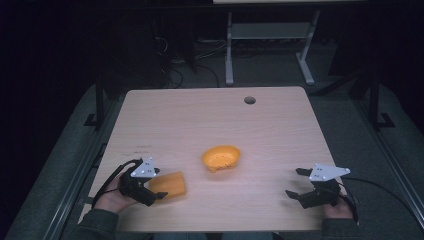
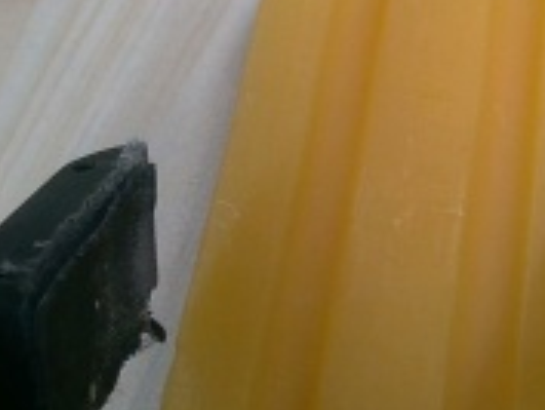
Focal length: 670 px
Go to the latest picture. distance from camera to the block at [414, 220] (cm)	11
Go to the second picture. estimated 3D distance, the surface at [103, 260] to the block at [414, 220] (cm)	5
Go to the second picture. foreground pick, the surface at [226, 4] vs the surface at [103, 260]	surface at [103, 260]
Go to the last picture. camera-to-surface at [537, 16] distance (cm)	12
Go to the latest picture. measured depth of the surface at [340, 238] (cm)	11
